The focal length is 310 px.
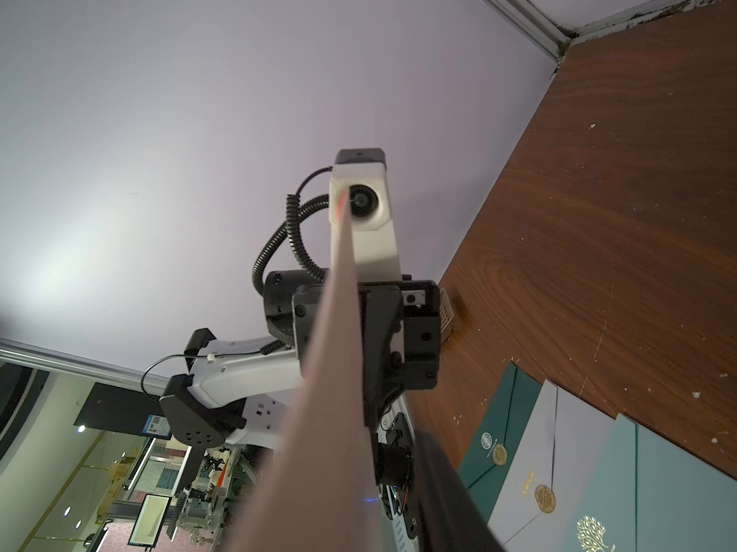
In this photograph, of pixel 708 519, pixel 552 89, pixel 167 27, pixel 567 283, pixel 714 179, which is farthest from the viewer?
pixel 552 89

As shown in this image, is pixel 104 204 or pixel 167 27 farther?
pixel 104 204

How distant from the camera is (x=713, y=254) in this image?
0.314 metres

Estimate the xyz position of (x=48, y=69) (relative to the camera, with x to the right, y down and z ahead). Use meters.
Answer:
(-0.534, -0.321, 0.499)

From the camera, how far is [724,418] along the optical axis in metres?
0.266

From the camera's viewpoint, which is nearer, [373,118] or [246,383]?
[246,383]

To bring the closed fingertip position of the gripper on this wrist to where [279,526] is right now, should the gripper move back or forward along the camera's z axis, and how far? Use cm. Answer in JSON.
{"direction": "back", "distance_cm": 4.9}

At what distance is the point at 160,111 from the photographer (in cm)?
55.6

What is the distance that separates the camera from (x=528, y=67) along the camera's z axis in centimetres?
62.1

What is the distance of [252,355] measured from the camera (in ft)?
1.189

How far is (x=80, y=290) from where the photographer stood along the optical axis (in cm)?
63.6

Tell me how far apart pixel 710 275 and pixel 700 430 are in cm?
13.9

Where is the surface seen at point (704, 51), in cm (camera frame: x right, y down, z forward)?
(42.2, -26.5, 39.8)

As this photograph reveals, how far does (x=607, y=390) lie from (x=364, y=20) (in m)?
0.657

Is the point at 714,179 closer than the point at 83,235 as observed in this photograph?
Yes

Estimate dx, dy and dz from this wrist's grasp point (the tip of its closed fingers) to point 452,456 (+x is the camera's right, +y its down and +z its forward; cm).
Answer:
(14.1, 23.1, 42.7)

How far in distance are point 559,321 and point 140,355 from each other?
0.859m

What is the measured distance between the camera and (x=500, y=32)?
594 mm

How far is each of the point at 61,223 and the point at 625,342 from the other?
3.051 feet

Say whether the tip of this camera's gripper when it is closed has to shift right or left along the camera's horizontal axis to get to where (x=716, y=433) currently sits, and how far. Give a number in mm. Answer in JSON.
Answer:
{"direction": "right", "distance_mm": 293}

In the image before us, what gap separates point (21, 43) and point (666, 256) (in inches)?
37.62

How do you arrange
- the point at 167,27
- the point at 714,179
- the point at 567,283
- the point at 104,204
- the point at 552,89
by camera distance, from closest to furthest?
the point at 714,179, the point at 567,283, the point at 167,27, the point at 104,204, the point at 552,89

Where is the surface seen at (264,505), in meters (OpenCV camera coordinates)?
(-0.016, 0.032, 0.045)

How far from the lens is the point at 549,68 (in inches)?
24.76

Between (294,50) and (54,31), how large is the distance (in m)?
0.381

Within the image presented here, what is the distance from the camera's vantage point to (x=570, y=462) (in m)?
0.360

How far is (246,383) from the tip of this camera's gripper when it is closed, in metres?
0.303
